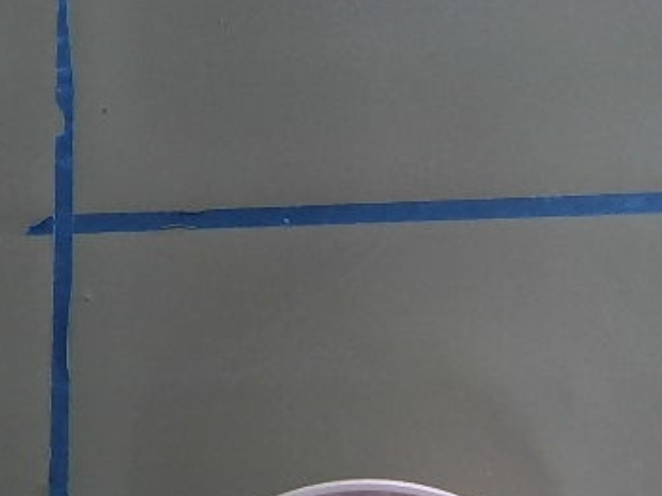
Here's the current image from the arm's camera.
camera to point (261, 270) distance pls
Give it in inches. No need to be exact.
About 17 in from the camera.
What distance separates point (63, 439) from the camera (inches)? No need to be exact.
17 in, roughly.
What depth would a depth sensor at the camera report for point (468, 232) (inches)? No need to be exact.
Its depth is about 17 in.
Let me know the depth of point (516, 291). Give it in inches. No need to be exact.
Looks like 17 in.
Give the depth of point (229, 310) relative to the camera. Give it in inches. No need to be exact.
It's 17 in away.
35 in — is point (447, 420) closer than that to the camera?
Yes
